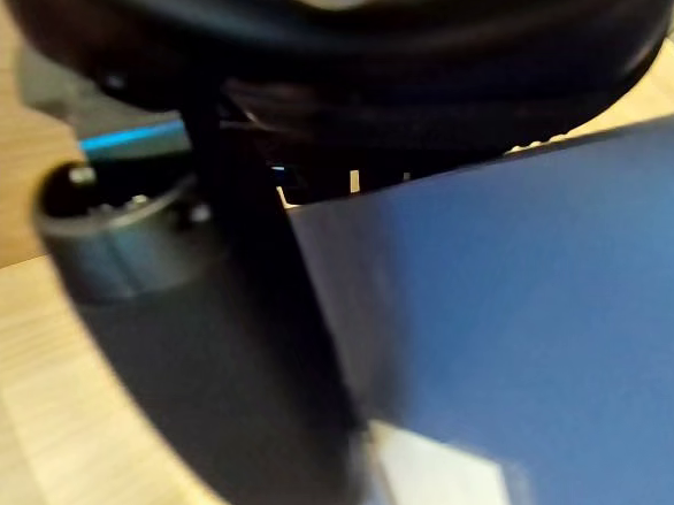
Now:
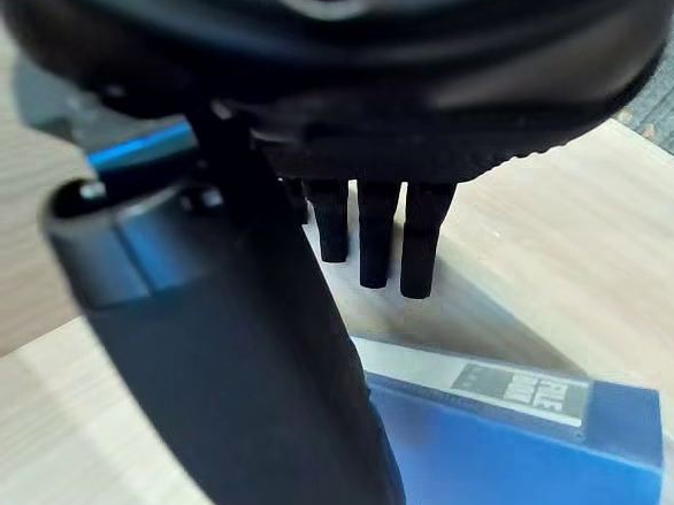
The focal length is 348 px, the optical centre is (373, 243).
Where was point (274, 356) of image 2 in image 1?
on the gripper
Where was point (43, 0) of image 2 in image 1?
on the gripper
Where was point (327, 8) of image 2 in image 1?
moved
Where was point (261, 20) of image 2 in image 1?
on the gripper
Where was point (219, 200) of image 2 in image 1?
on the gripper
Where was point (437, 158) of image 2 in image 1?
on the gripper
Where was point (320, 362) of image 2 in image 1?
on the gripper
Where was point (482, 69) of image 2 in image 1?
on the gripper
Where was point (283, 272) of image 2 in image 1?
on the gripper
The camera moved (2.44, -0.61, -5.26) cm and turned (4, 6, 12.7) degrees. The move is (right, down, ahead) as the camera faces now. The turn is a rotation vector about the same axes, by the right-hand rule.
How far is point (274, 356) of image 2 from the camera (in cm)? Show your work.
Match in image 1: it moves with the camera, so can't triangulate
Depth ~ 5.4 cm
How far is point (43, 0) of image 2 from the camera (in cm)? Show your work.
Match in image 1: it moves with the camera, so can't triangulate
Depth ~ 4.3 cm
